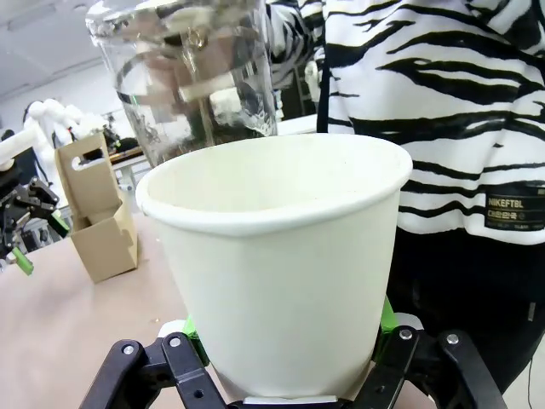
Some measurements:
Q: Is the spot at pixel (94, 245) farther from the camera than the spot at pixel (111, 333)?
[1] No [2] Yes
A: [2] Yes
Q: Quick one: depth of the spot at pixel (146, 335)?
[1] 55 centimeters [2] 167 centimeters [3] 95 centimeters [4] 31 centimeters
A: [4] 31 centimeters
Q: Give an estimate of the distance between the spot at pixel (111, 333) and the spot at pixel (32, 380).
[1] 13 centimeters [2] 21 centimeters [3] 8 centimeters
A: [1] 13 centimeters
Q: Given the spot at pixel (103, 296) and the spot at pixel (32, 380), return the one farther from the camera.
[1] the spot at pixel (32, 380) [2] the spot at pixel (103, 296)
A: [2] the spot at pixel (103, 296)
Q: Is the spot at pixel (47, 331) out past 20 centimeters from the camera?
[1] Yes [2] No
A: [1] Yes
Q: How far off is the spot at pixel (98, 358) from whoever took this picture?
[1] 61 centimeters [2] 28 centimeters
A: [2] 28 centimeters
